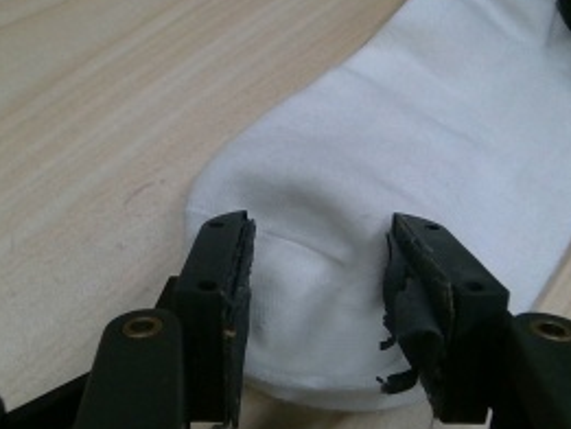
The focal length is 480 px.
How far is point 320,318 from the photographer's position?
0.094 metres

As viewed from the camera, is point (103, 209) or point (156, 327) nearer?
point (156, 327)

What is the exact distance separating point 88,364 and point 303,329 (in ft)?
0.159

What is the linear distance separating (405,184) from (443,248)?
1.38 inches

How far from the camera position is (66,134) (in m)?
0.129

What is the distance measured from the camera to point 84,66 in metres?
0.141

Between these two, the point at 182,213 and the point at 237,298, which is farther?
the point at 182,213

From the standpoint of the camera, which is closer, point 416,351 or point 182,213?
point 416,351

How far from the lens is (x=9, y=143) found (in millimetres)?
126

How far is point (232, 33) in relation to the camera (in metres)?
0.156

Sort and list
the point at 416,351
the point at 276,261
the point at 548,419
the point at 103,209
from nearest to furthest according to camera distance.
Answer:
the point at 548,419 < the point at 416,351 < the point at 276,261 < the point at 103,209

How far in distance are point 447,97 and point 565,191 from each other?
0.139 ft

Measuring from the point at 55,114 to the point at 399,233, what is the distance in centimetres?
9.9

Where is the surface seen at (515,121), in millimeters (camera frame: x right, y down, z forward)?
(68, -27, 142)

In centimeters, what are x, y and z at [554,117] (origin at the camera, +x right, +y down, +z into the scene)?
(8.1, -2.9, 14.5)

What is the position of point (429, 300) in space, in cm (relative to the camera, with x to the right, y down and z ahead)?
(2.4, 1.4, 7.8)

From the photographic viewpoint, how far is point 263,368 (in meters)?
0.090

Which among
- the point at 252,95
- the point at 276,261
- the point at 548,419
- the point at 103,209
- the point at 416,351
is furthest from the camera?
the point at 252,95

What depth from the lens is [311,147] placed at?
0.375ft

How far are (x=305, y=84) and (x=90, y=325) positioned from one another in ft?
0.304

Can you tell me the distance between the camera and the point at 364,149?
0.120 meters

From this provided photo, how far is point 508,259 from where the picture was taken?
4.41 inches

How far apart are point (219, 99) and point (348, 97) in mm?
38
